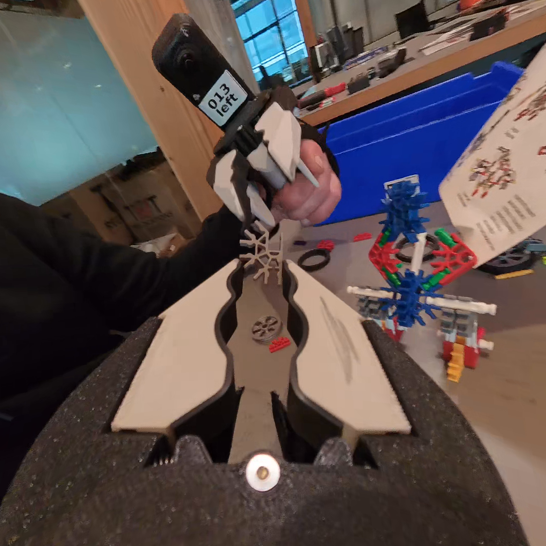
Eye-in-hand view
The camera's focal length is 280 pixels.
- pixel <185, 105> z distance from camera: 74.8 cm
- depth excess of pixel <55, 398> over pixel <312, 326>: 17.9 cm
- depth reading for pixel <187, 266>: 45.6 cm
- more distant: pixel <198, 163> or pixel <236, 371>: Pixel <198, 163>
